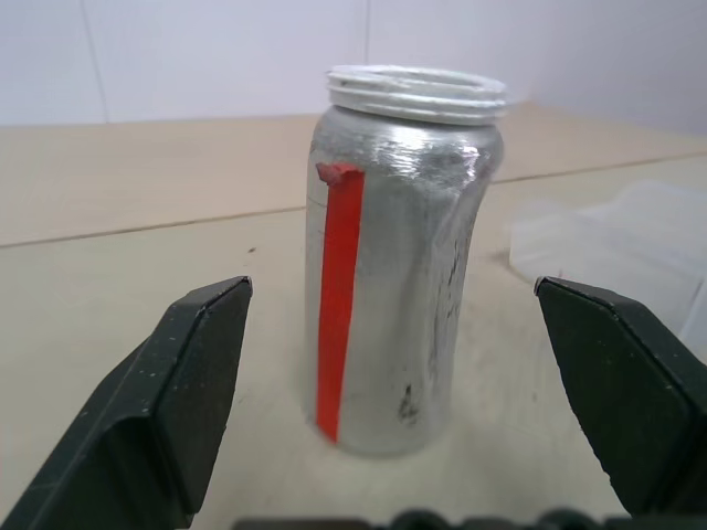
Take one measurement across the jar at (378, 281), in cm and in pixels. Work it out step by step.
Physical size ≈ 11.7 cm
Endpoints: (344, 448), (423, 67)
Size in pixels = √((423 - 344)² + (448 - 67)²) = 389 px
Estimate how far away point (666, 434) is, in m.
0.063
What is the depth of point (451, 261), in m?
0.121
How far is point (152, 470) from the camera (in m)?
0.062
